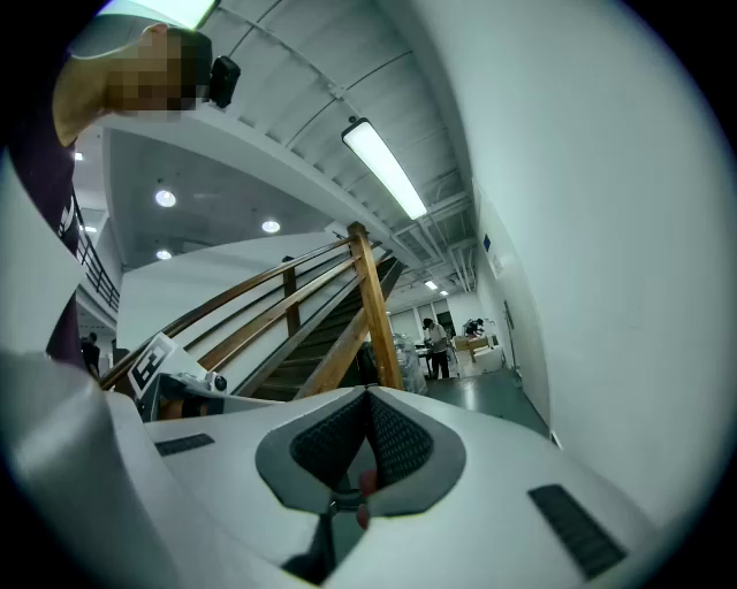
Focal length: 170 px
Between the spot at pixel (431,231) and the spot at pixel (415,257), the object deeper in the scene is the spot at pixel (415,257).
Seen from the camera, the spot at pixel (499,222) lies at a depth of 1.1m.
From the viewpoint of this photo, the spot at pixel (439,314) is 5.5m away.
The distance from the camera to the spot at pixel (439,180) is 1.7m.
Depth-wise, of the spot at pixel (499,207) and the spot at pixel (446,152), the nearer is the spot at pixel (499,207).
